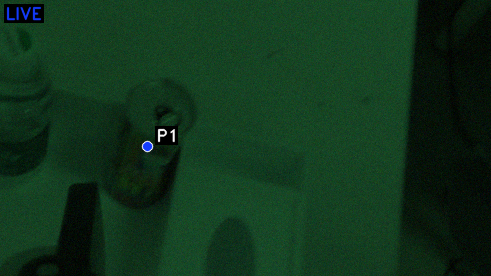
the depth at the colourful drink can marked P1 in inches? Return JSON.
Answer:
{"estimate_in": 23}
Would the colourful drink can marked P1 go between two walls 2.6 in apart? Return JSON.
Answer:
{"estimate": true}
